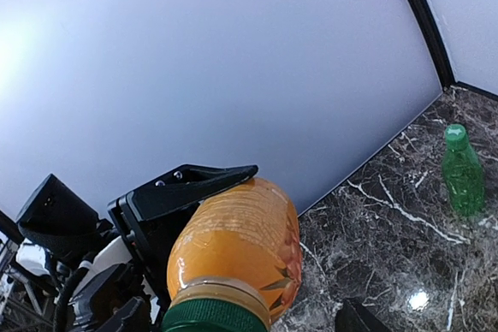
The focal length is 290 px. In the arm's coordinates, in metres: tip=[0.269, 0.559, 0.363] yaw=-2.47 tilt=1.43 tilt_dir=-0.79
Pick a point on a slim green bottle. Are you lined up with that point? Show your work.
Slim green bottle: pixel (463, 170)
Going straight down, the gripper lands at: (244, 315)
Error right in the image ≈ 0.175 m
Error up in the image ≈ 0.201 m
Image right, in the arm's axes = (cos(yaw), sin(yaw)) = (cos(-2.47), sin(-2.47)) = (-0.783, -0.622)
Image up, in the arm's axes = (-sin(yaw), cos(yaw)) = (0.622, -0.783)
Move = error right × image right + error up × image up = 0.175 × (-0.783, -0.622) + 0.201 × (0.622, -0.783) = (-0.012, -0.266) m
Goal = tip + move = (0.269, 0.559) + (-0.012, -0.266) = (0.257, 0.293) m
Distance to move = √((-0.012)² + (-0.266)²) = 0.266 m
Lined up (within 0.02 m)? 0.266 ≥ 0.02, so no
